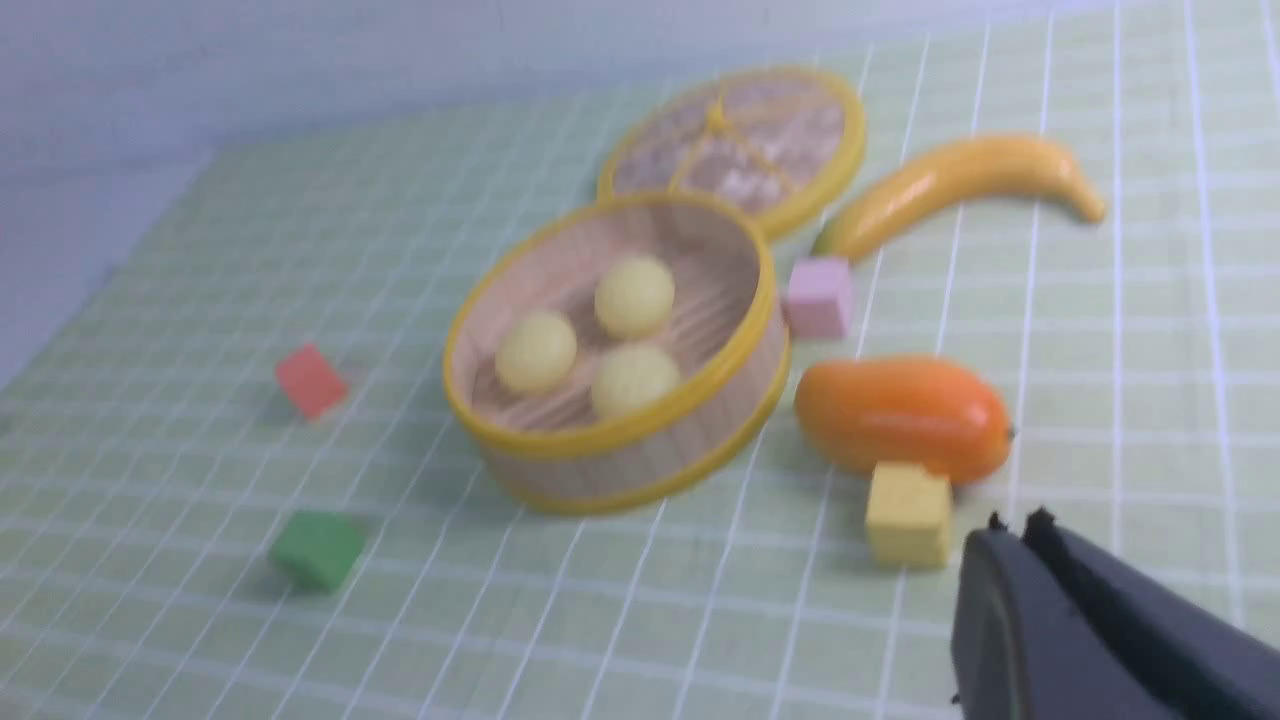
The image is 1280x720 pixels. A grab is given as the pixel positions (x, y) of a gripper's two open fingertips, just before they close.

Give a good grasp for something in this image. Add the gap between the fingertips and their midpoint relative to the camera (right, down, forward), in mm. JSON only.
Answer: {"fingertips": [[284, 609], [349, 499]], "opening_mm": 78, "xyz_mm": [-213, 110, 570]}

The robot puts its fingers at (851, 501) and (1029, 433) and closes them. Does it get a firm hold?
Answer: Yes

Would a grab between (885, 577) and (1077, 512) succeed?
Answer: No

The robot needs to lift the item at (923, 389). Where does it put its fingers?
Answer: [[850, 506], [1016, 419]]

